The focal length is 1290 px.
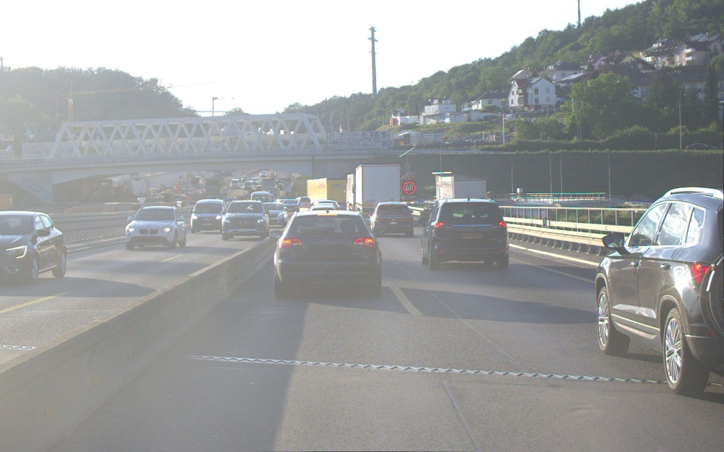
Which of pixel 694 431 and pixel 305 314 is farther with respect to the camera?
pixel 305 314

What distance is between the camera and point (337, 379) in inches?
446

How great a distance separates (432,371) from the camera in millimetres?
11666

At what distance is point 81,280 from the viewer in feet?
85.5

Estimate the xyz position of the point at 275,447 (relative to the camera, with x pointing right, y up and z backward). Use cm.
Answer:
(-53, -143, -819)

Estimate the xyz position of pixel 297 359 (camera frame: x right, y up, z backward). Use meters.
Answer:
(-0.61, -1.35, -12.65)

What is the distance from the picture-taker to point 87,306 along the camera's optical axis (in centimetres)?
1932

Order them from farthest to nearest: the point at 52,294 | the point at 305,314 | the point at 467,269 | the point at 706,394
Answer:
the point at 467,269 → the point at 52,294 → the point at 305,314 → the point at 706,394

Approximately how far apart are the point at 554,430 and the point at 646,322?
270 centimetres

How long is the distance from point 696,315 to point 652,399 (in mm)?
800

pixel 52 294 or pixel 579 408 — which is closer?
pixel 579 408

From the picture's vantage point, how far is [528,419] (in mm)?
9155

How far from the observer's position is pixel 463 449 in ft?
26.2

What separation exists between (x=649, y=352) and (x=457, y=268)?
1664 centimetres

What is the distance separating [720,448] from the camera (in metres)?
8.08

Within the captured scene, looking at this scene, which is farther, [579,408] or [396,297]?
[396,297]

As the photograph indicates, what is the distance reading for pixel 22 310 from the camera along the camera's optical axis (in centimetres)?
1890

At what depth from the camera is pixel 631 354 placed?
11800mm

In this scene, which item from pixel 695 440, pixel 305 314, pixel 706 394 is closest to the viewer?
pixel 695 440

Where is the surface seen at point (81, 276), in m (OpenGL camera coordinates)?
(-5.92, -1.16, -27.52)

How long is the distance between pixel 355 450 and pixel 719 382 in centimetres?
278

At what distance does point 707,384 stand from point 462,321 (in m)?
7.40

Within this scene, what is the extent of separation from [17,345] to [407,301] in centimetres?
740
